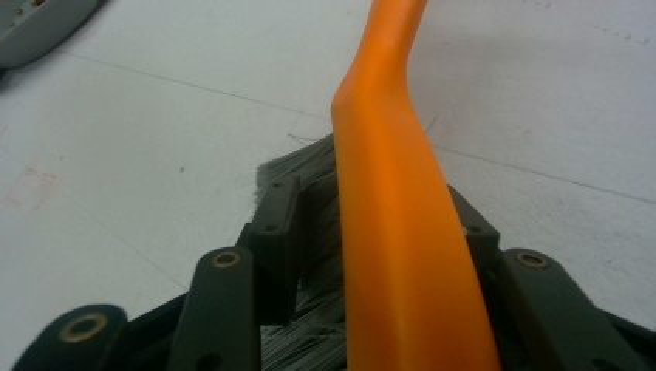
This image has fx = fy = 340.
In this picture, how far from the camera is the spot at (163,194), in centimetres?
17.1
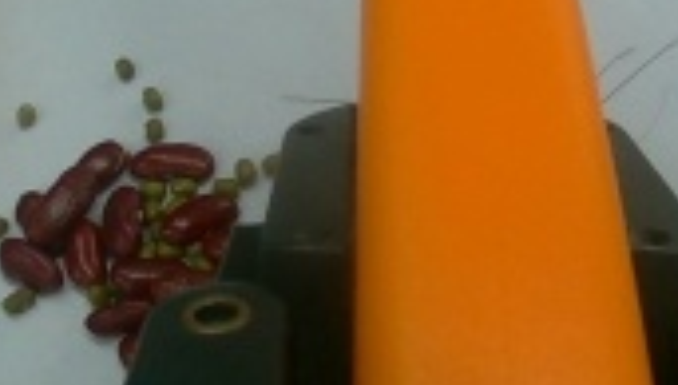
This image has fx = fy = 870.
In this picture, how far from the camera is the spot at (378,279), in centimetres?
7.5
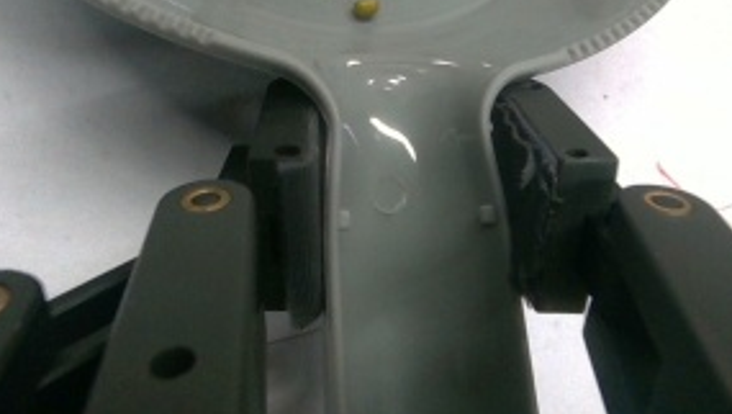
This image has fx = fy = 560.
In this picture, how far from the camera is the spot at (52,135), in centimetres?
10.5
